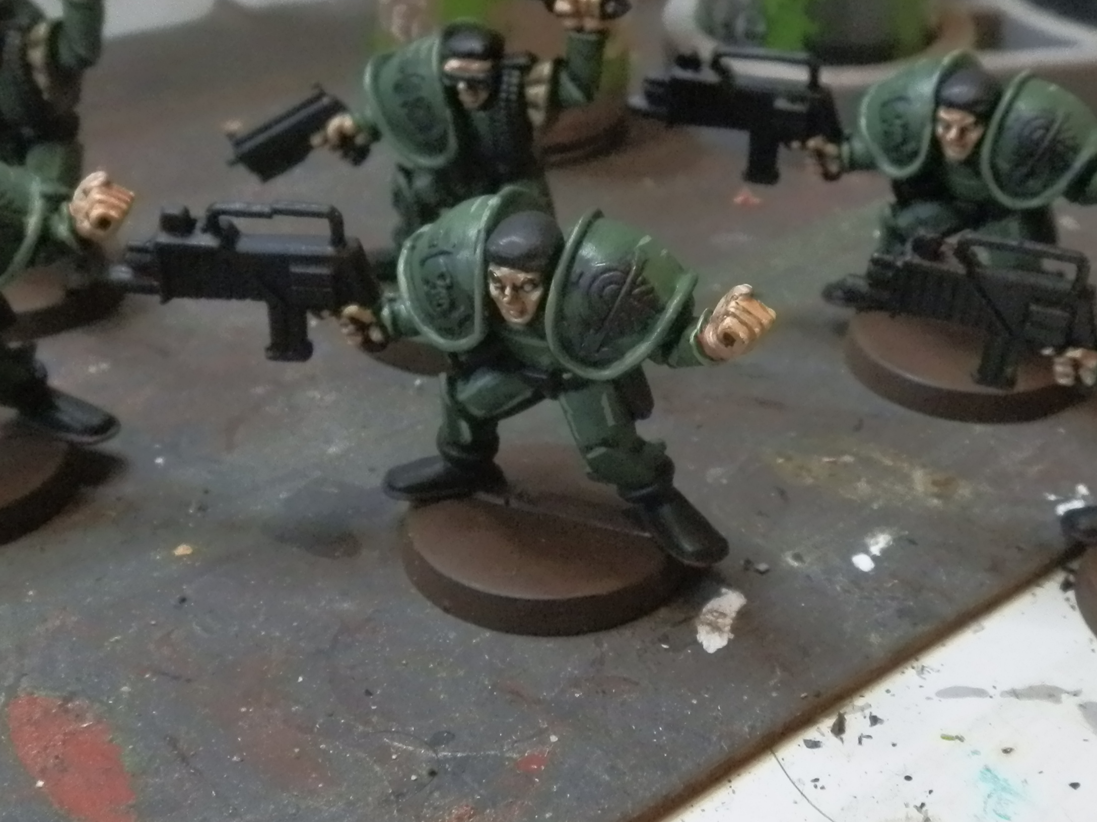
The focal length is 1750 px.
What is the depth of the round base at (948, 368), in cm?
18.4
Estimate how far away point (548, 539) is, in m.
0.149
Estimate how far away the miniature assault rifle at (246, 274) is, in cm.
14.9
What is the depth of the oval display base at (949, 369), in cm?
18.4
